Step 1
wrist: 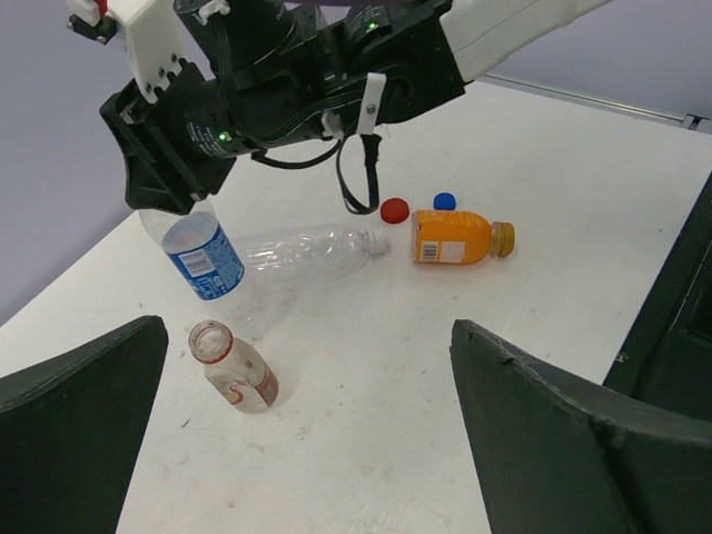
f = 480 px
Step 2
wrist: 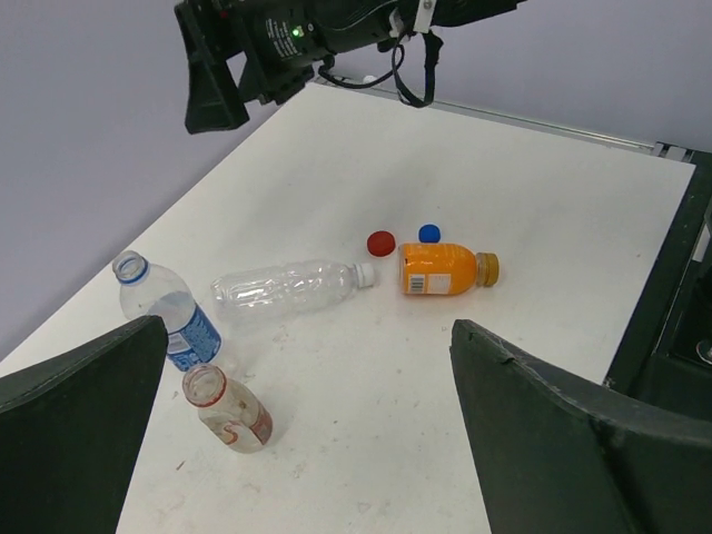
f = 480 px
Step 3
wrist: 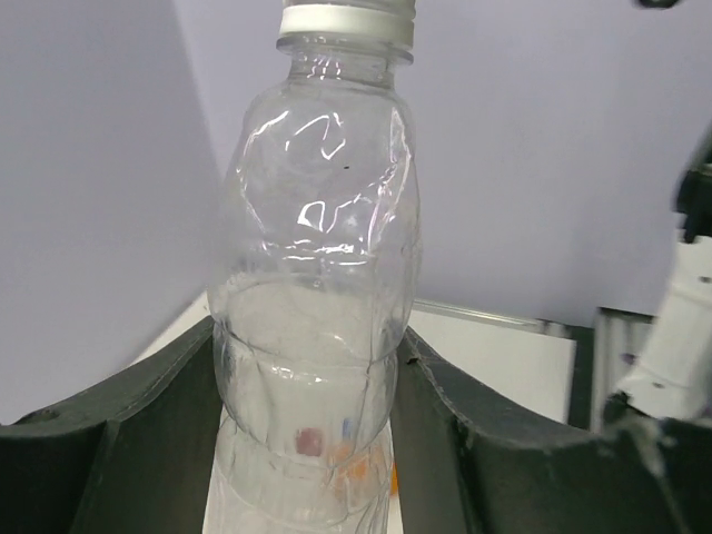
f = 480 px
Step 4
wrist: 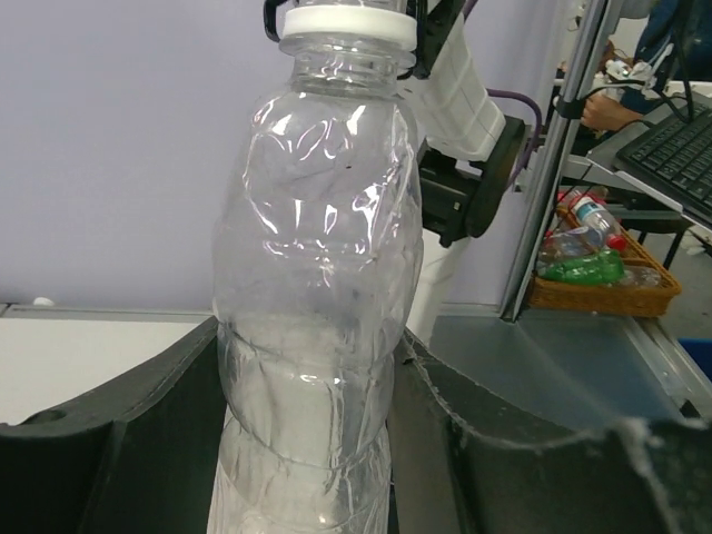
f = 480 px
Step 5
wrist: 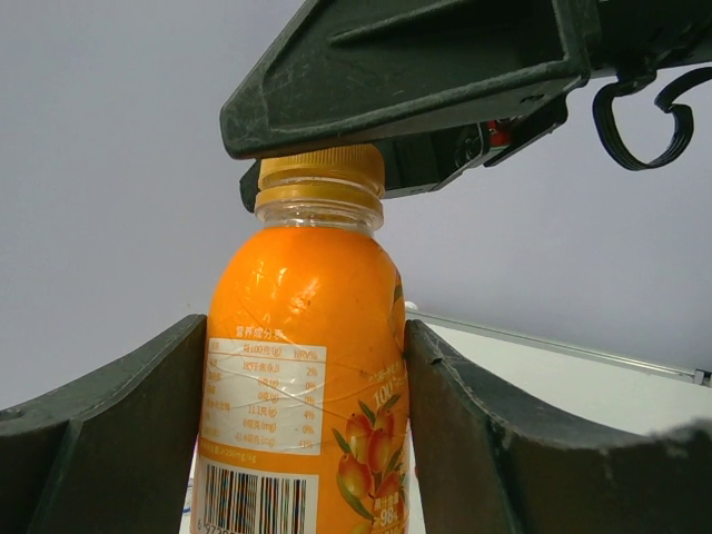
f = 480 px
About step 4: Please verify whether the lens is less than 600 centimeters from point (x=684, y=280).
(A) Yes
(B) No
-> (A) Yes
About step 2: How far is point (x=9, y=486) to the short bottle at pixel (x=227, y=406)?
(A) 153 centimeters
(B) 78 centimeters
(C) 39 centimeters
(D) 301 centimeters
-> (C) 39 centimeters
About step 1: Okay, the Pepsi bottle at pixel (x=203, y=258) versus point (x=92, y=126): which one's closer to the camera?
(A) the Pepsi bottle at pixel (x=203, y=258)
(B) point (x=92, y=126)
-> (A) the Pepsi bottle at pixel (x=203, y=258)
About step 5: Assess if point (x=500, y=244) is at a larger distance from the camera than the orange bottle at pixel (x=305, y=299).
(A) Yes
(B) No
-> (A) Yes
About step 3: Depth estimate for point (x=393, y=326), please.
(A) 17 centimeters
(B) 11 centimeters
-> (B) 11 centimeters
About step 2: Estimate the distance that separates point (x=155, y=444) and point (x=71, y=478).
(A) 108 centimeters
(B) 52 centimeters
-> (B) 52 centimeters
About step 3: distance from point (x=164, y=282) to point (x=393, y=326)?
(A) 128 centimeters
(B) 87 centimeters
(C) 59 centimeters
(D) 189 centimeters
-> (B) 87 centimeters
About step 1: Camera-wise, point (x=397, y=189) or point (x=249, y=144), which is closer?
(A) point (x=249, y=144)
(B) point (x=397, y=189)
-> (A) point (x=249, y=144)
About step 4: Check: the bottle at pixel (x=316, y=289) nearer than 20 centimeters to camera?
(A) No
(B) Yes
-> (B) Yes
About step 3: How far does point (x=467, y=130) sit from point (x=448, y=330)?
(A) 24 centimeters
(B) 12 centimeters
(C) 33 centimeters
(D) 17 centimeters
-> (C) 33 centimeters
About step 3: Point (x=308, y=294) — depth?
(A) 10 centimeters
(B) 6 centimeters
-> (A) 10 centimeters
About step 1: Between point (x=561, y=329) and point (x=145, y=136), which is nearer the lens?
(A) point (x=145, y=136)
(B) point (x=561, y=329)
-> (A) point (x=145, y=136)
